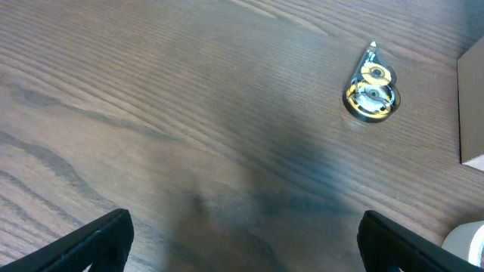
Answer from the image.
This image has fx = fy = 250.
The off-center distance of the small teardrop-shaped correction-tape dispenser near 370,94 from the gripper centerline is 11.4 cm right.
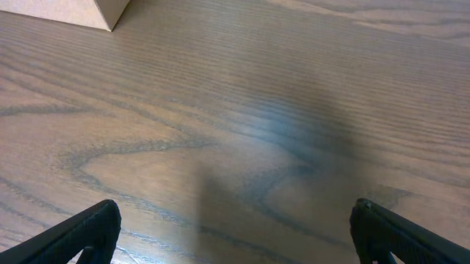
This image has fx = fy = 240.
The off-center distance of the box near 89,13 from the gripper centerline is 13.6 cm left.
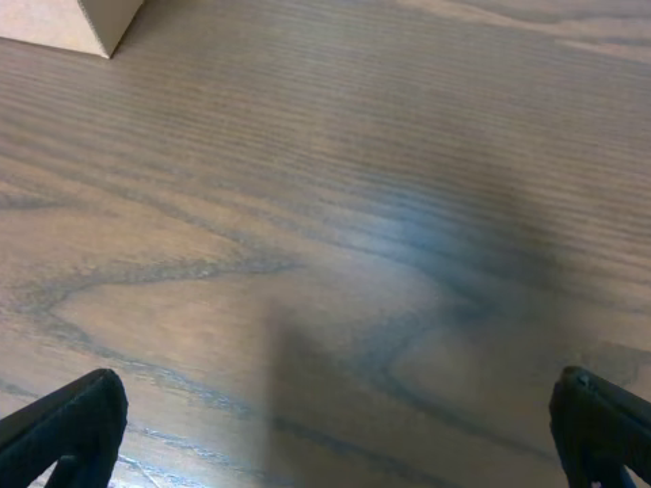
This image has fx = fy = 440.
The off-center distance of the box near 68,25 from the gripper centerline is 13.6 cm left.
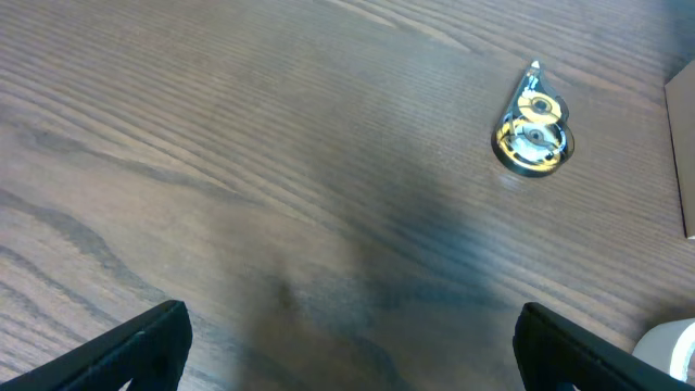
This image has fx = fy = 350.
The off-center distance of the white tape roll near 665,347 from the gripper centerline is 14.2 cm right.
